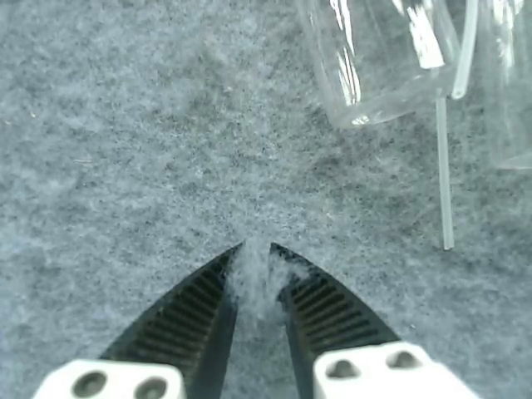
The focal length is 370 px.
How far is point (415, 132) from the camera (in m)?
0.137
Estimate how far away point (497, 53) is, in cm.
13.8
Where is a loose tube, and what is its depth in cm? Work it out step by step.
Position in the image: (445, 166)
Edges: (439, 98), (448, 249)
Apparent size = √((448 - 439)² + (249 - 98)²) = 151 px
Real size ≈ 5.5 cm
Distance from the camera = focal length × real size / apparent size = 370 × 5.5 / 151 = 13.5 cm
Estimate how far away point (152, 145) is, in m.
0.140
